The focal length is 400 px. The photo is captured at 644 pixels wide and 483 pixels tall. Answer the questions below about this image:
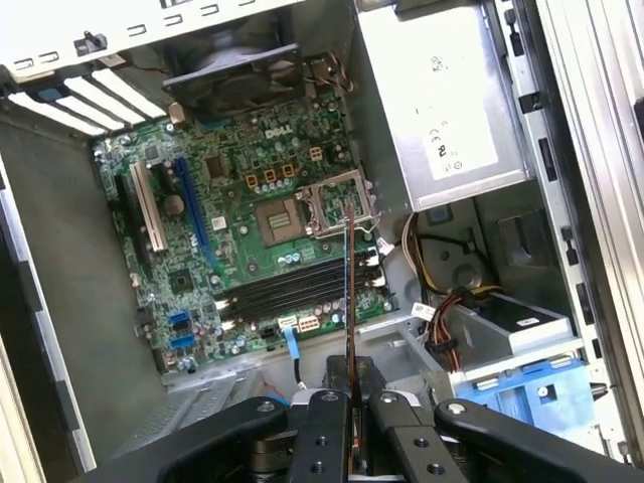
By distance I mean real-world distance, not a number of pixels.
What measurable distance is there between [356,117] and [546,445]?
314 millimetres

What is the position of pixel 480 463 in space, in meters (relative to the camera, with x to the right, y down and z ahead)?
(0.039, 0.054, 0.098)

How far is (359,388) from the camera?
0.134m

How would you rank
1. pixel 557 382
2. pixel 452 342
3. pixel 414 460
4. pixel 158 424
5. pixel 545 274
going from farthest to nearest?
pixel 452 342 → pixel 158 424 → pixel 545 274 → pixel 557 382 → pixel 414 460

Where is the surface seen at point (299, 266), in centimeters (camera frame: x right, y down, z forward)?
(-2.3, 2.0, 39.2)

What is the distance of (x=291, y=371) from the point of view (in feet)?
1.352

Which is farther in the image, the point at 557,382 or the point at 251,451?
the point at 557,382

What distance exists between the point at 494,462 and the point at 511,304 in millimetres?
242

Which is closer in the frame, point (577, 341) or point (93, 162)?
point (577, 341)

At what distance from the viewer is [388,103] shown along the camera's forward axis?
0.812 ft

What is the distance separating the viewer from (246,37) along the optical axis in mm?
249

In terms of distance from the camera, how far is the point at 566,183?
23.9cm

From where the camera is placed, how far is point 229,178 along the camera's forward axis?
387mm

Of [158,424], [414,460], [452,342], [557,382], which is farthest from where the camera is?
[452,342]

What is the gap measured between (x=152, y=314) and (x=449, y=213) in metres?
0.313

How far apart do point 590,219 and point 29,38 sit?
0.347 m

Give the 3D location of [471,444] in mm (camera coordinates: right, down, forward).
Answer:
(37, 50, 98)

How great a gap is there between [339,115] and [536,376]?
280mm

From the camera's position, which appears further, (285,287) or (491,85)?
(285,287)

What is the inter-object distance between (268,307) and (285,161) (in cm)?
14.4

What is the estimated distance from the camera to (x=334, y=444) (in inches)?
3.47

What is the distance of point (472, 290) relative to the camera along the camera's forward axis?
14.52 inches

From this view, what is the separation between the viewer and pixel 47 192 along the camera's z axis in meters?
0.311
